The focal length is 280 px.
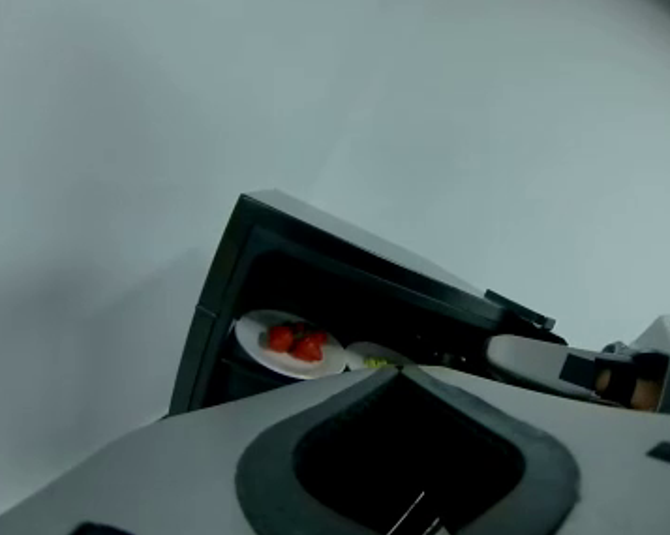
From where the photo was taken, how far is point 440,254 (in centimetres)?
90.1

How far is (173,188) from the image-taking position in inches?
22.68

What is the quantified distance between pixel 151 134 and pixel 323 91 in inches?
23.31

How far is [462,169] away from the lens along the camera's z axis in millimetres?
860

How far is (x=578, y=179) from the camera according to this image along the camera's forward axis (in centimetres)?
75.4

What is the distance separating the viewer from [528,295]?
850mm

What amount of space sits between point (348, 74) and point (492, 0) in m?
0.72

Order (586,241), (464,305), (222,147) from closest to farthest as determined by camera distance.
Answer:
1. (464,305)
2. (222,147)
3. (586,241)

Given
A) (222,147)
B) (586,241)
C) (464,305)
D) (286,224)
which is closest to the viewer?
(286,224)

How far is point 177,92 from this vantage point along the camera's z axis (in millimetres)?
471

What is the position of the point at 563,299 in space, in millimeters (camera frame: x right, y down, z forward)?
(807, 141, 815)

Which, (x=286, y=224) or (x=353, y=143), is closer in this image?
(x=286, y=224)

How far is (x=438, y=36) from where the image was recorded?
0.83m

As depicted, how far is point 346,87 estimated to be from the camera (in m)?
0.91

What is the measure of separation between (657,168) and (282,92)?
1444 mm

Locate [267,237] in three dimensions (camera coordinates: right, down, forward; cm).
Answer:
(-5.9, -2.5, 24.8)

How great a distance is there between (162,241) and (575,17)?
171.9cm

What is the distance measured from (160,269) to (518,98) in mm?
1242

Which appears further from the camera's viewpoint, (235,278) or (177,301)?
(177,301)

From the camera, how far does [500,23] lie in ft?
2.47

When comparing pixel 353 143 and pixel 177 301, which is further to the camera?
pixel 353 143

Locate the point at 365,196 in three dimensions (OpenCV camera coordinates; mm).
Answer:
(100, -247, 958)

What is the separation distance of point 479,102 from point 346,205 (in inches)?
24.46
